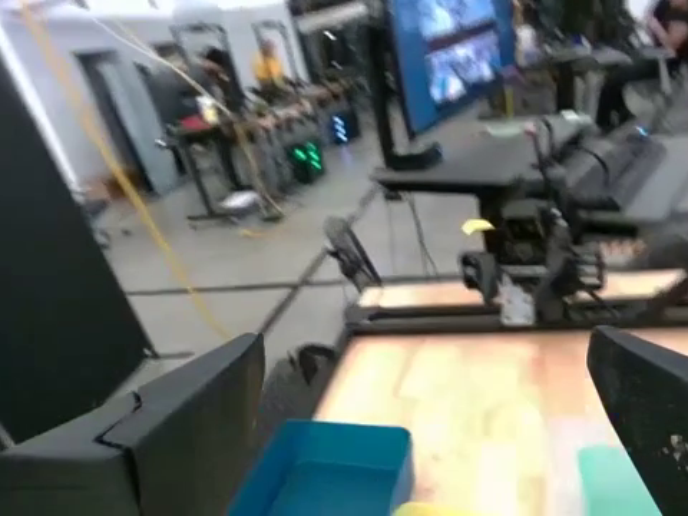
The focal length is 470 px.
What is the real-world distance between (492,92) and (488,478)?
124.1 centimetres

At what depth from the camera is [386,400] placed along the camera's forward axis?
0.707 meters

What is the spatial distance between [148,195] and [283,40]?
2.374 metres

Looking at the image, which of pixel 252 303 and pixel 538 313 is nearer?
pixel 538 313

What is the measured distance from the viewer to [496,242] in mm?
614

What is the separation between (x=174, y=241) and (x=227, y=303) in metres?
1.724

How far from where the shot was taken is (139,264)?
4249 mm

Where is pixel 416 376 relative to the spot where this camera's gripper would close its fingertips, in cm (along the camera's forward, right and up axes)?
(63.3, 9.8, -17.1)

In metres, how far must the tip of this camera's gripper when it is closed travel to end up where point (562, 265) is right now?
0.495

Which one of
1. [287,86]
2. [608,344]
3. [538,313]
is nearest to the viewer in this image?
[608,344]

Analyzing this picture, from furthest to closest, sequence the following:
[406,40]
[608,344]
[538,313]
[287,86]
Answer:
1. [287,86]
2. [406,40]
3. [538,313]
4. [608,344]

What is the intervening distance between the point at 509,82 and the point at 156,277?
3203mm

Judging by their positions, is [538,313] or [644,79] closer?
[538,313]

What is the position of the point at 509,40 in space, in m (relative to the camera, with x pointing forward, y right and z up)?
(1.470, 0.539, 0.707)

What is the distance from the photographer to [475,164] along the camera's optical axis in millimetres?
1255

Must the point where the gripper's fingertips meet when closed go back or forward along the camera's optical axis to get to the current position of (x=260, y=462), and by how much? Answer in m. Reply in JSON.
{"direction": "forward", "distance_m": 0.463}

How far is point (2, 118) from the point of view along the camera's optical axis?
200.8cm

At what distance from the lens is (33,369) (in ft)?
6.560

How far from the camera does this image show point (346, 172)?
5397mm

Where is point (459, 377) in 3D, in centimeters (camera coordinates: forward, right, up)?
(71.1, 18.1, -18.7)

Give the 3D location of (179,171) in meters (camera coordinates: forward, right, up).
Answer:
(5.462, -1.857, 0.987)

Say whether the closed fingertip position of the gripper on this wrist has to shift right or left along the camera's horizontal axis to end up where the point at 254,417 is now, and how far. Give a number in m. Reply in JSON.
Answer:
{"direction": "left", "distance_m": 0.038}

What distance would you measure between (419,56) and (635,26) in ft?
10.907

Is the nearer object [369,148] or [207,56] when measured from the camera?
[207,56]

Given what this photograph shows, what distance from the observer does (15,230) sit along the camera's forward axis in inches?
78.55

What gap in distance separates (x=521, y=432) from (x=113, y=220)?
228.75 inches

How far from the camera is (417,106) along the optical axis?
46.51 inches
